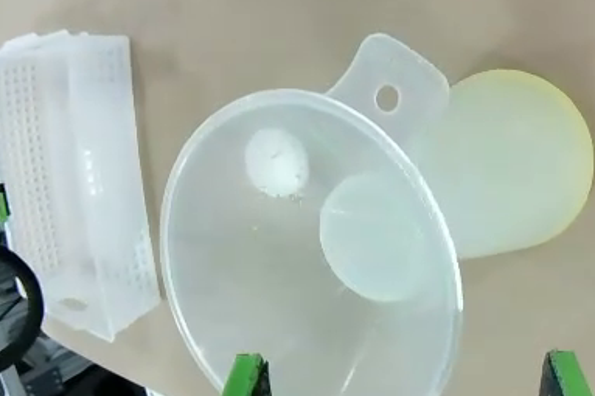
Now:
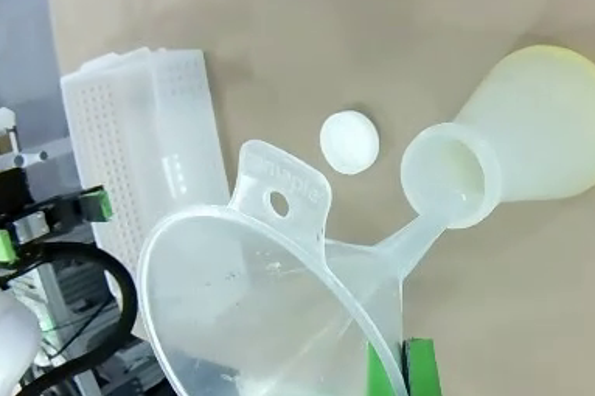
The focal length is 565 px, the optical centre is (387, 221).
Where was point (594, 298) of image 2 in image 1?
[540, 359]
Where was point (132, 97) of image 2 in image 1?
[57, 81]
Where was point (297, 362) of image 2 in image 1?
out of view
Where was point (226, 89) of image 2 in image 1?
[151, 82]
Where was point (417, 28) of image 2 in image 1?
[366, 34]
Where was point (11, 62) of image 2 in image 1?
out of view
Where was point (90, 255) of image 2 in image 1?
out of view
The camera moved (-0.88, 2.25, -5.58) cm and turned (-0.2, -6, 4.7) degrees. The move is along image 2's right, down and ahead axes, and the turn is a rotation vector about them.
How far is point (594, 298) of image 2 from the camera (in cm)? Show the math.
In image 1: (540, 359)
Lens distortion: too large to triangulate
Estimated depth ≈ 40.4 cm
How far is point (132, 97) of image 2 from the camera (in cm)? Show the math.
In image 1: (57, 81)
Lens distortion: too large to triangulate
Estimated depth ≈ 63.4 cm
